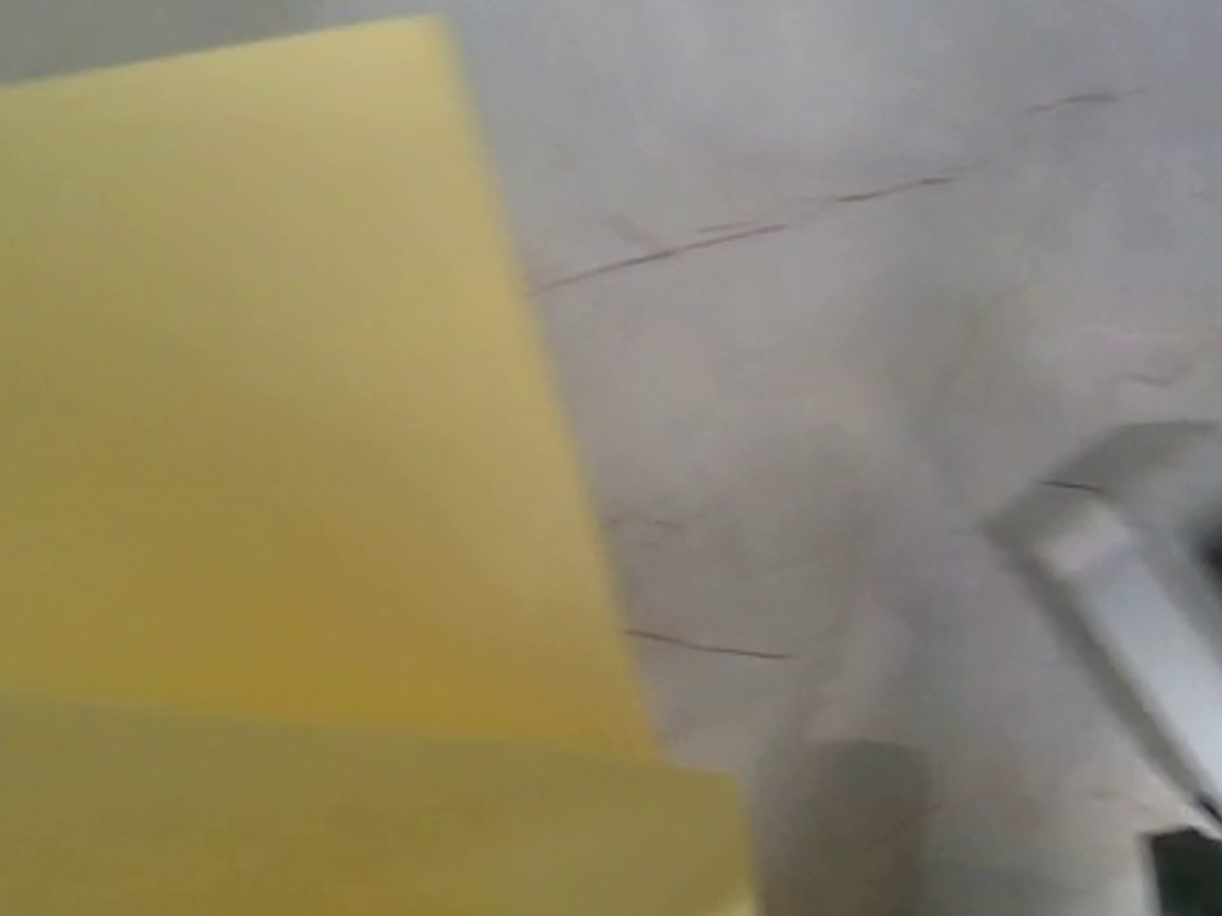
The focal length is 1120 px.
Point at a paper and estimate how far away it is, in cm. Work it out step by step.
Pixel: (222, 449)
Endpoints: (262, 46), (262, 713)
Size in pixels = 713 - 46 = 667 px
True size ≈ 5.4 cm
Depth = focal length × true size / size in pixels = 1120 × 5.4 / 667 = 9.1 cm
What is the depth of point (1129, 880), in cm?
22.2
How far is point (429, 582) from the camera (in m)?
0.104
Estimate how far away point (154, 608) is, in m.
0.087
